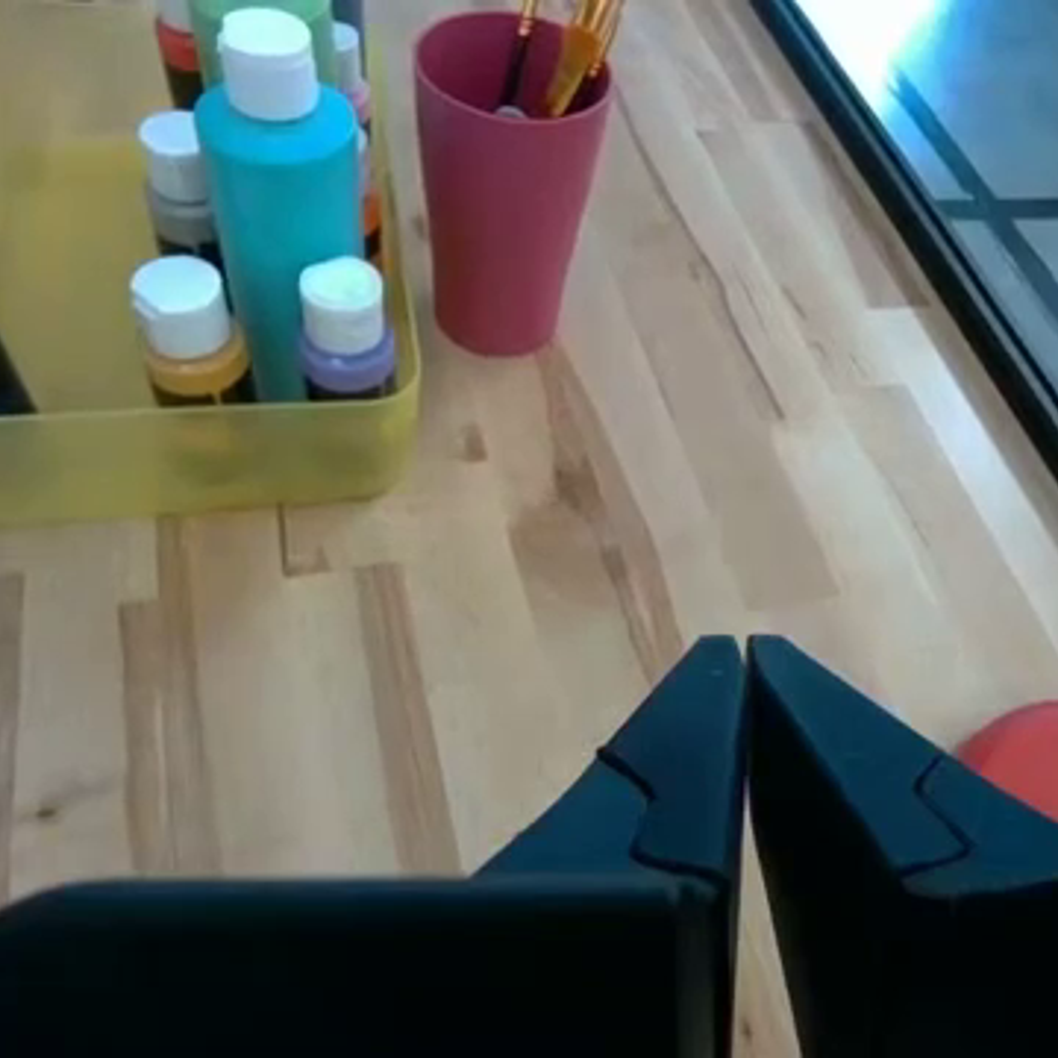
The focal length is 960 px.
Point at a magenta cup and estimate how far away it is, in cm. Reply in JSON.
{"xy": [509, 166], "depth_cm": 36.0}
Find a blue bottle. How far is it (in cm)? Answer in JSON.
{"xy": [274, 119], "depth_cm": 29.5}
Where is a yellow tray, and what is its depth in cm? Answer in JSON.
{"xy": [19, 160], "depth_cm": 45.5}
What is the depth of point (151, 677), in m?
0.332
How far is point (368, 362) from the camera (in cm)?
33.4
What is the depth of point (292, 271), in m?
0.327
